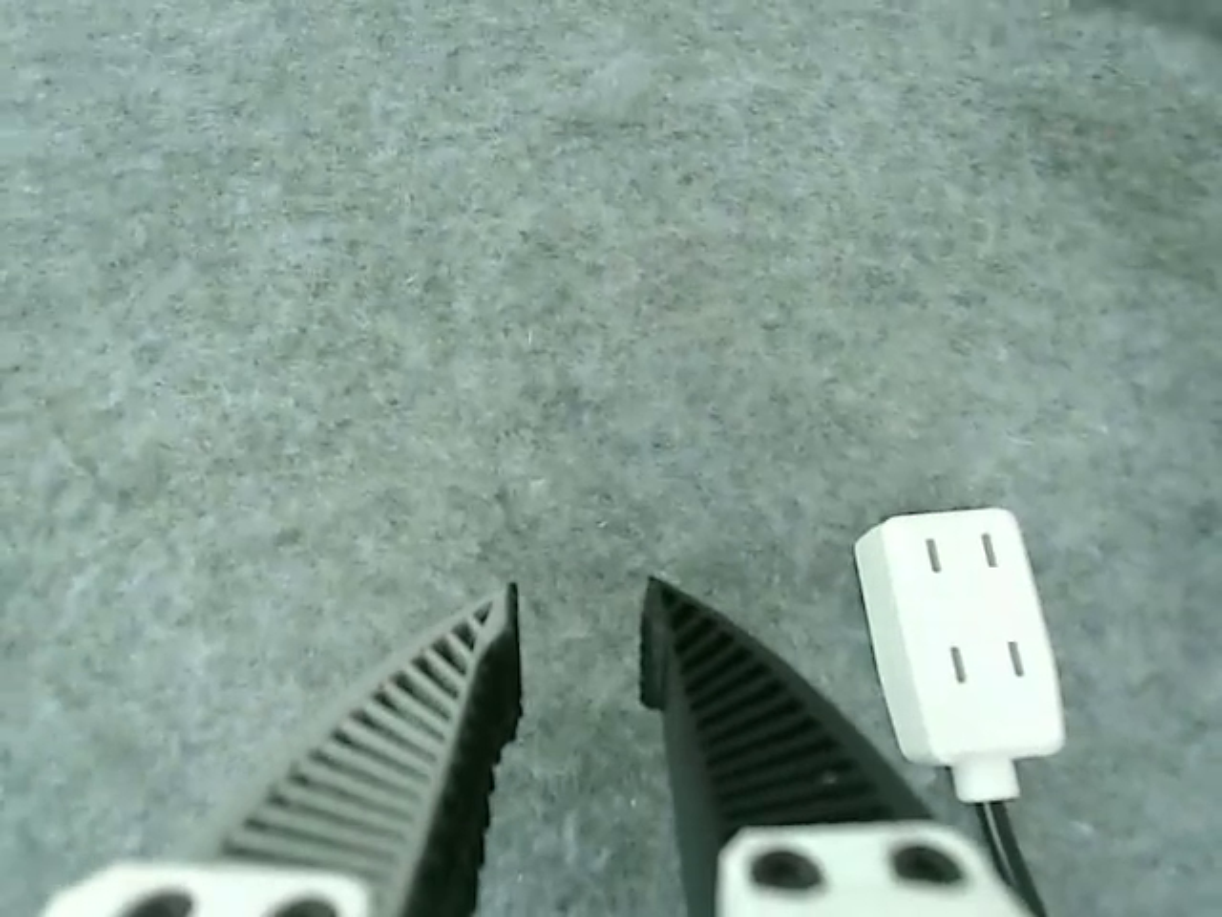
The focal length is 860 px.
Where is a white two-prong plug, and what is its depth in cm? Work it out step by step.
Position in the image: (965, 660)
Endpoints: (931, 514), (997, 799)
Size in the image = sqrt((997 - 931)**2 + (799 - 514)**2) = 293 px
True size ~ 5.6 cm
Depth = focal length * true size / size in the image = 860 * 5.6 / 293 = 16.4 cm
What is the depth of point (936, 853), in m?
0.081
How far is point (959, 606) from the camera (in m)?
0.172
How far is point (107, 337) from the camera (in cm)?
21.1
